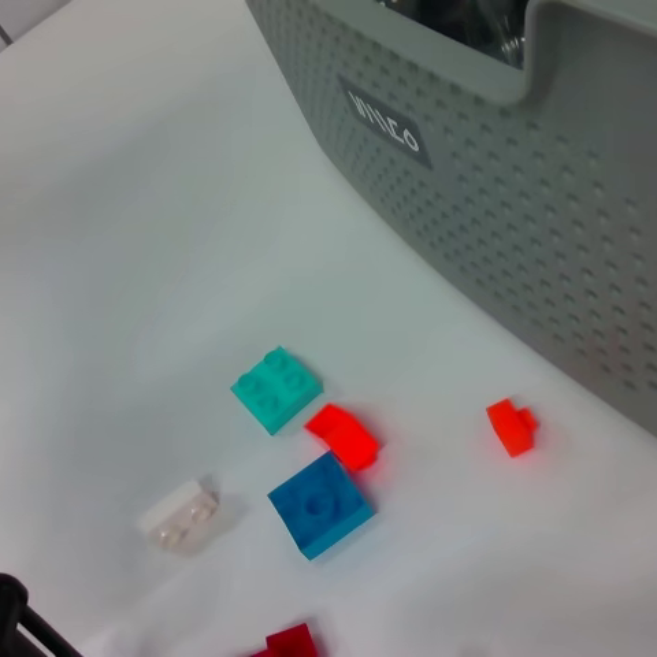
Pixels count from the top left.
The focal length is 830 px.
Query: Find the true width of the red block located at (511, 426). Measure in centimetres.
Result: 1.6 cm.
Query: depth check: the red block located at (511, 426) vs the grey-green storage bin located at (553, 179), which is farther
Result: The red block.
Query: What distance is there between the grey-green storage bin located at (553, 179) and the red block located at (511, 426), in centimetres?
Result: 11.9 cm.
